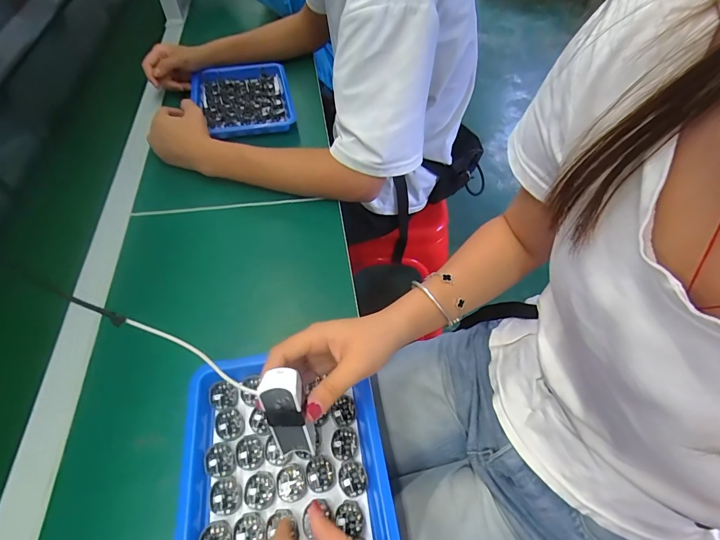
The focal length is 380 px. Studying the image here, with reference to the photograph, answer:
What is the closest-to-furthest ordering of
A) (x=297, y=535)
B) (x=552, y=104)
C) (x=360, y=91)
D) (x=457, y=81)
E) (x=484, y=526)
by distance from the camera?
(x=552, y=104) < (x=297, y=535) < (x=484, y=526) < (x=360, y=91) < (x=457, y=81)

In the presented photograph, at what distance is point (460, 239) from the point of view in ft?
5.182

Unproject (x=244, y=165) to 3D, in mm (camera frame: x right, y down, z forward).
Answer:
(-167, -151, 547)

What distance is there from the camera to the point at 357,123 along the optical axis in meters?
0.489

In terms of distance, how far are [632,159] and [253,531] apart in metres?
0.380

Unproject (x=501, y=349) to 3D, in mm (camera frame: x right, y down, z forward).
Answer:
(172, 97, 460)

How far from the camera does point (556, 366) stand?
0.360 meters

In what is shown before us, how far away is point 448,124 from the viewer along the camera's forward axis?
26.77 inches

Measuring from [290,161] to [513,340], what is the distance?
14.95 inches

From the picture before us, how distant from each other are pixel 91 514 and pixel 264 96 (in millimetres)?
642

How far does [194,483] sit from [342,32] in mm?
497

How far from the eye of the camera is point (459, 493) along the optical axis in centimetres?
45.1

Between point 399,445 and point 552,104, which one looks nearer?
point 552,104

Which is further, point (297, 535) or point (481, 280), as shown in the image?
point (481, 280)

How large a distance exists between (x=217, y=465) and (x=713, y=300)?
14.88 inches

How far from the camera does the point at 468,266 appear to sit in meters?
0.383

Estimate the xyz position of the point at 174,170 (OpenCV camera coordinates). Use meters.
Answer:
(-0.276, -0.148, 0.563)

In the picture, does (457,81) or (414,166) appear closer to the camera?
(414,166)

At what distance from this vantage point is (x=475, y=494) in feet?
1.462

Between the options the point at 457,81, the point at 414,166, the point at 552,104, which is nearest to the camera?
the point at 552,104

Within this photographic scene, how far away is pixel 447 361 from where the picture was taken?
20.15 inches

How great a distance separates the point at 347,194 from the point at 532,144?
0.286m

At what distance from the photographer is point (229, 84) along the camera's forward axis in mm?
709
